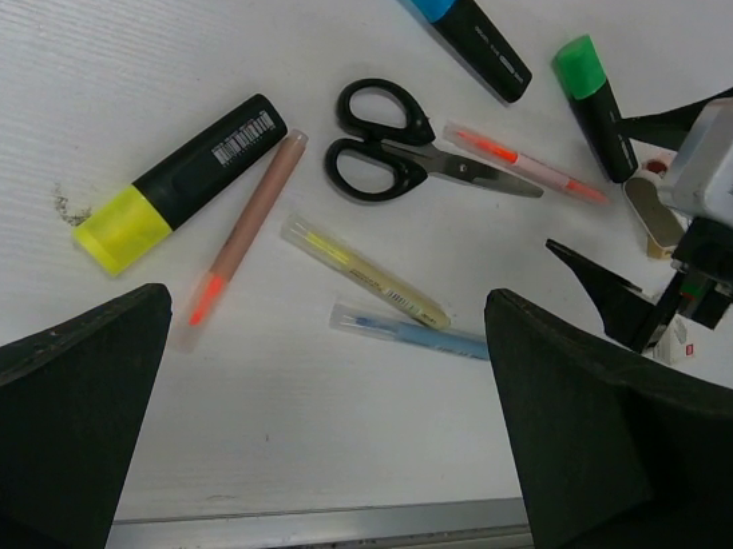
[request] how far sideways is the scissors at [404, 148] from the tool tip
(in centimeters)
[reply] About 3.8 cm right.
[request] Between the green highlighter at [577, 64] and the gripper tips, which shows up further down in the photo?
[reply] The gripper tips are further down in the photo.
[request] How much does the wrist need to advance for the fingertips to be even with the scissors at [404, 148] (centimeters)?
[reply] Roughly 13.9 cm.
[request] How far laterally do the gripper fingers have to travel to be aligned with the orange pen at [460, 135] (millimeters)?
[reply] Around 73 mm right.
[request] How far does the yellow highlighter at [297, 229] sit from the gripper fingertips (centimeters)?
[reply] My estimate: 11.9 cm.
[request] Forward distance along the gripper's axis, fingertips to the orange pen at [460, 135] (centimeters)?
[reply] Approximately 15.8 cm.
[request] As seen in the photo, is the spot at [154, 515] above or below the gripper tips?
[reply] In the photo, the spot at [154, 515] is below the gripper tips.
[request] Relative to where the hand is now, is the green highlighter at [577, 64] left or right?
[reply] From what I can see, right.
